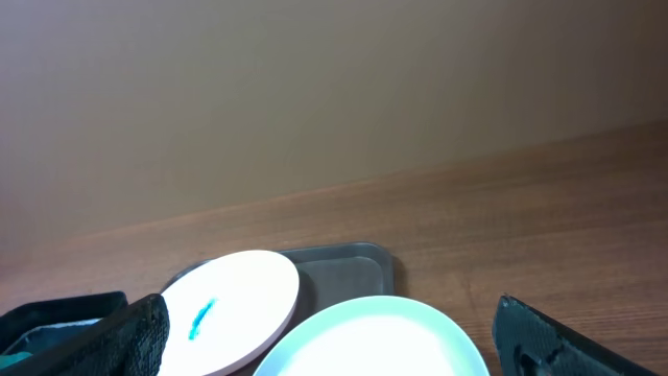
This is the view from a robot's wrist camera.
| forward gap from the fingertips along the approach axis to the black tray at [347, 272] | 25.2 centimeters. |
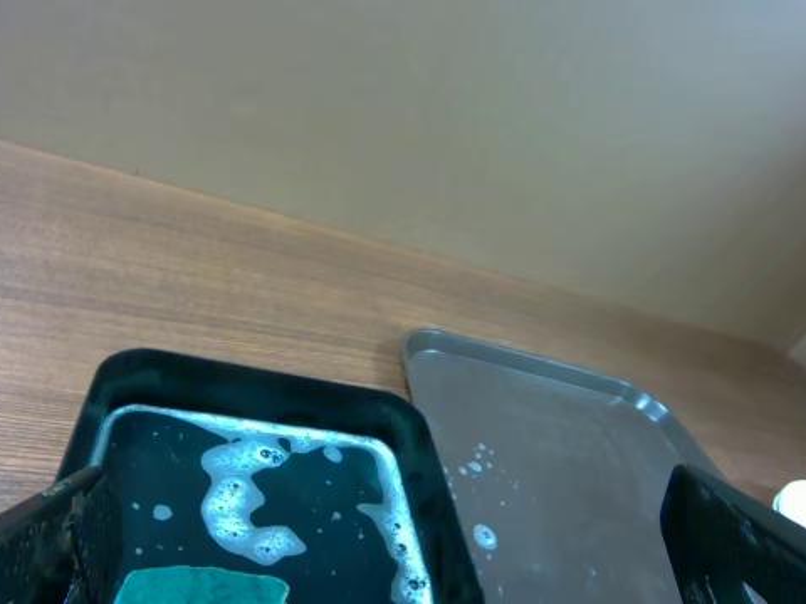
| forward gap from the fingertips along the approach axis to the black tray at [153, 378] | 18.0 centimeters. |
